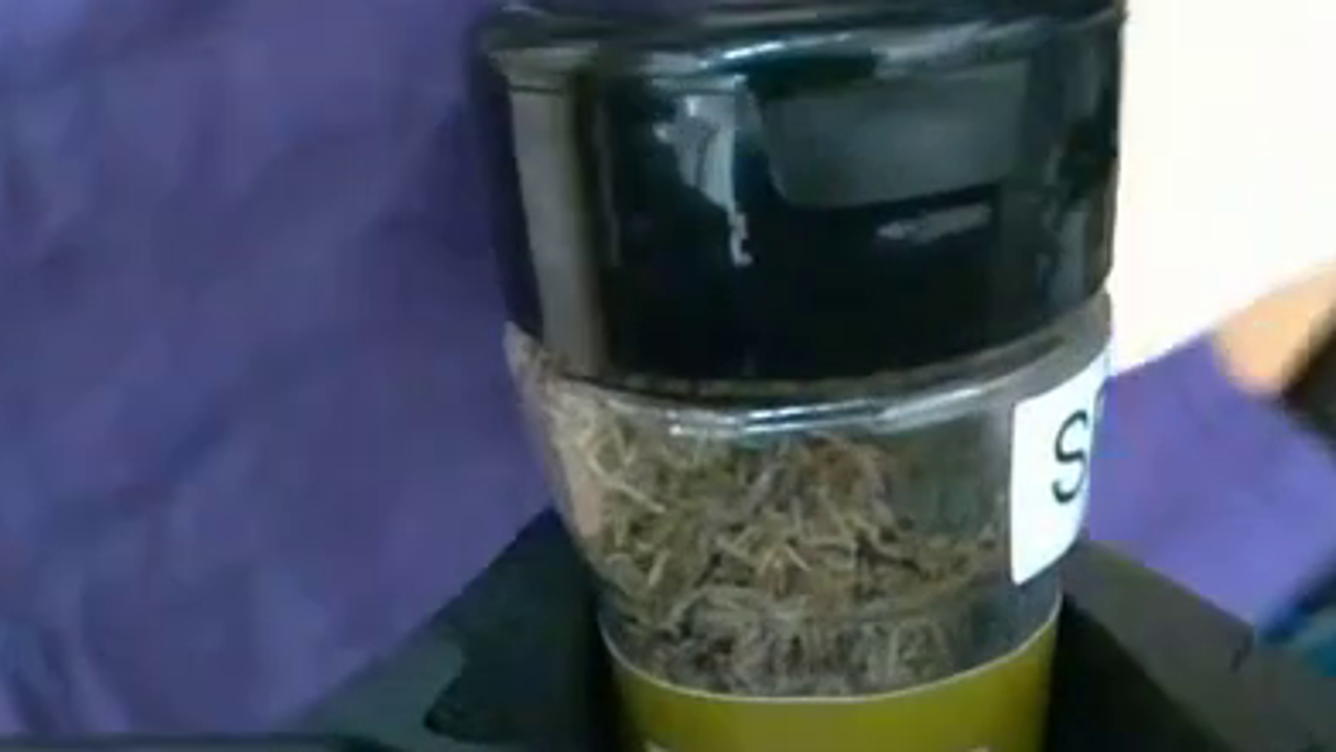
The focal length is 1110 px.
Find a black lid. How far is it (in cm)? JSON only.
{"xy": [808, 145], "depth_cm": 6.1}
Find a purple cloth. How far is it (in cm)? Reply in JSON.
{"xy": [25, 83], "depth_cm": 12.2}
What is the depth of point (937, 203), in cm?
6.2
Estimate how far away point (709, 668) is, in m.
0.07
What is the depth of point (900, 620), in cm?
7.2
